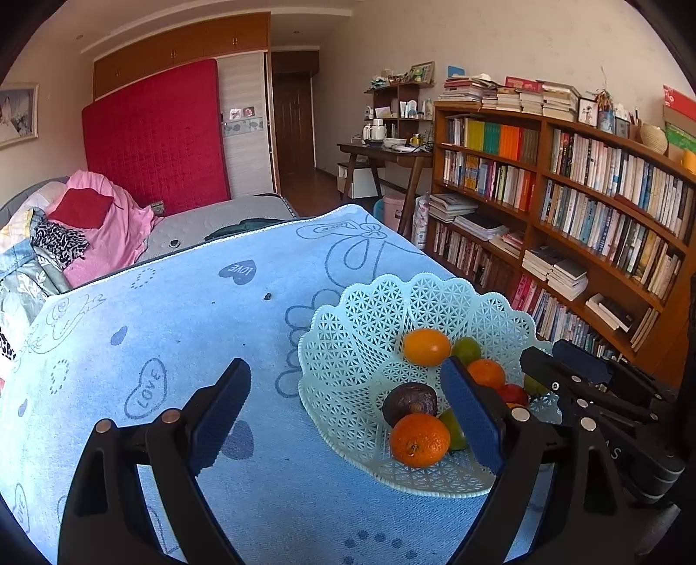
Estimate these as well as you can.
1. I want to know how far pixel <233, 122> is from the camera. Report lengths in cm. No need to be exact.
approximately 258 centimetres
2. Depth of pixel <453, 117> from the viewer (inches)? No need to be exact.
approximately 54 inches
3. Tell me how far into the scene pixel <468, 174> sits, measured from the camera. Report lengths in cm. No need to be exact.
approximately 143 centimetres
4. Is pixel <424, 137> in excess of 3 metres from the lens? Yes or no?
no
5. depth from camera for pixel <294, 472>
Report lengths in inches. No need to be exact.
approximately 7 inches
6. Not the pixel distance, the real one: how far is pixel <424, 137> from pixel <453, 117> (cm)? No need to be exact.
approximately 57 centimetres
